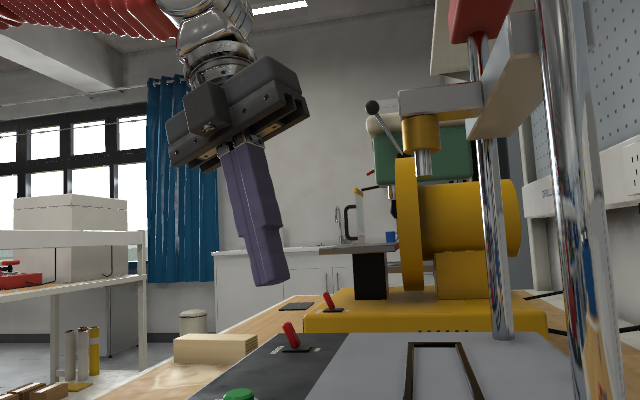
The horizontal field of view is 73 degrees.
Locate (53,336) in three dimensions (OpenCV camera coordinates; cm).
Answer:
(-184.1, 94.3, 301.5)

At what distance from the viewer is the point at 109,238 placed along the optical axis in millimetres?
2616

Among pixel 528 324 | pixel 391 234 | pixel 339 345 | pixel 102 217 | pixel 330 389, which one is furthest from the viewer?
pixel 391 234

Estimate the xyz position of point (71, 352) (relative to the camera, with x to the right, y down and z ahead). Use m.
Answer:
(-1.568, 0.962, 2.754)

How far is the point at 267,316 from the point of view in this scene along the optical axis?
1018mm

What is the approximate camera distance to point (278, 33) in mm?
4476

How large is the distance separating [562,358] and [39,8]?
606 millimetres

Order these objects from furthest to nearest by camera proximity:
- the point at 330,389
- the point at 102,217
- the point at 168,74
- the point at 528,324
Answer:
the point at 168,74, the point at 102,217, the point at 528,324, the point at 330,389

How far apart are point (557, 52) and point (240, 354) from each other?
557 mm

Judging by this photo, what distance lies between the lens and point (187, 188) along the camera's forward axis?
4388 millimetres

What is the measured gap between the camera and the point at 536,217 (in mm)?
1152

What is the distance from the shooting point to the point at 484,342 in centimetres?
40.3

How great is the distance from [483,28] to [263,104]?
237 mm

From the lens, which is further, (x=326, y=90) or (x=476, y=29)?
(x=326, y=90)

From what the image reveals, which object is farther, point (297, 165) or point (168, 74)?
point (168, 74)

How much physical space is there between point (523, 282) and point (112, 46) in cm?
458.3

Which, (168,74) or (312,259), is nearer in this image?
(312,259)

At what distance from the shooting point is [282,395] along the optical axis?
29.2 cm

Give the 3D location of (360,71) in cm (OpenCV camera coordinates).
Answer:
(39.5, -125.4, 425.9)

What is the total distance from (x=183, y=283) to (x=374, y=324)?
4263 millimetres

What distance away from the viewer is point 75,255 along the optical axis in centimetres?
250.1

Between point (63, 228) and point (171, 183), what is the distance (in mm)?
1932

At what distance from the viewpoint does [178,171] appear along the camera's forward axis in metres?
4.46
